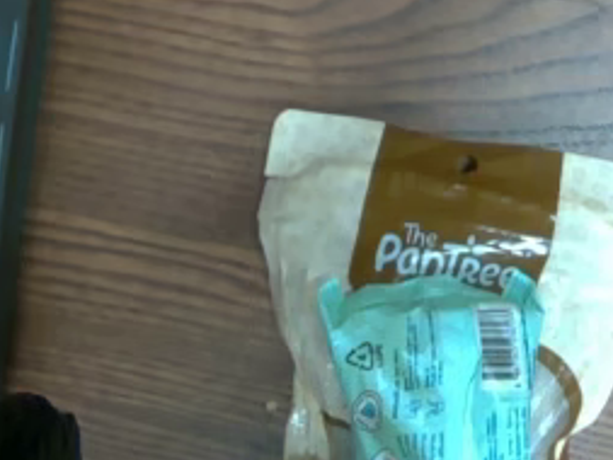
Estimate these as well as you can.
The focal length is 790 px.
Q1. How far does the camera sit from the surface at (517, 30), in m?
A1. Around 0.303 metres.

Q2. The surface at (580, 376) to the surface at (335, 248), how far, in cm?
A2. approx 10.5 centimetres

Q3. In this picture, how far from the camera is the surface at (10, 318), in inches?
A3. 13.7 inches.

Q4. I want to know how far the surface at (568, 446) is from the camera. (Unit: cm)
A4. Somewhere near 28.1 centimetres.

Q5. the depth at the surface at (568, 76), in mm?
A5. 300 millimetres or so.

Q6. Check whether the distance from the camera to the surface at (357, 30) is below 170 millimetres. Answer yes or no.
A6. No.

